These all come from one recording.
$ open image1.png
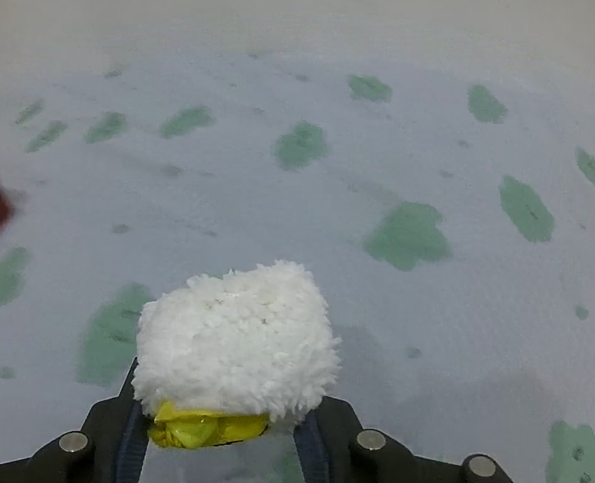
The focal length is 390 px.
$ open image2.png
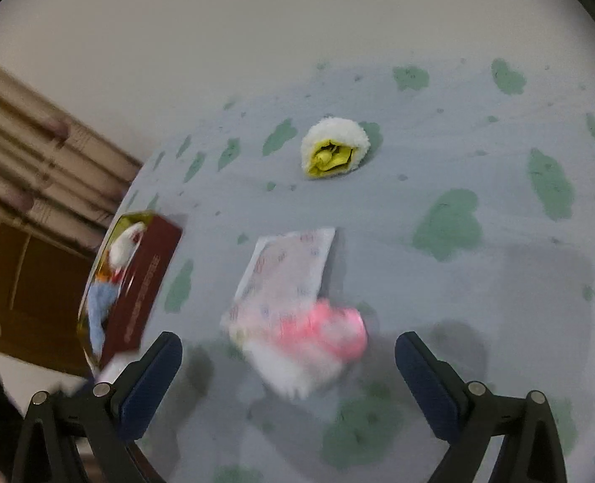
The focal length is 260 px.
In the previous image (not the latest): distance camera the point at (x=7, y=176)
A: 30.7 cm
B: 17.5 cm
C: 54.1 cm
A: 30.7 cm

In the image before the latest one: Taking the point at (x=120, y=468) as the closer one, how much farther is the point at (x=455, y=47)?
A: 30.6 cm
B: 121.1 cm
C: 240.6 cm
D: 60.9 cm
A: 30.6 cm

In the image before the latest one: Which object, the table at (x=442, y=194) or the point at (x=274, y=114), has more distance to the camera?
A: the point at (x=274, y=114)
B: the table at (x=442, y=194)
A: the point at (x=274, y=114)

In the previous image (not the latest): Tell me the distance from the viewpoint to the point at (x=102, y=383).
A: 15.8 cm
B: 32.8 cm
A: 15.8 cm

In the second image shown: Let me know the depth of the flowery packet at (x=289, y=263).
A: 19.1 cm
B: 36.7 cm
A: 19.1 cm

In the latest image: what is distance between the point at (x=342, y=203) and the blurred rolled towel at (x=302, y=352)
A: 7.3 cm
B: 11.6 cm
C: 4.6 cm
B: 11.6 cm

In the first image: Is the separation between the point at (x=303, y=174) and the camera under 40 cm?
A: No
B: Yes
B: Yes

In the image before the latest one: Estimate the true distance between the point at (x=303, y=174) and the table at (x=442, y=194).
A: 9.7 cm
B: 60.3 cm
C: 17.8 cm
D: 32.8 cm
A: 9.7 cm

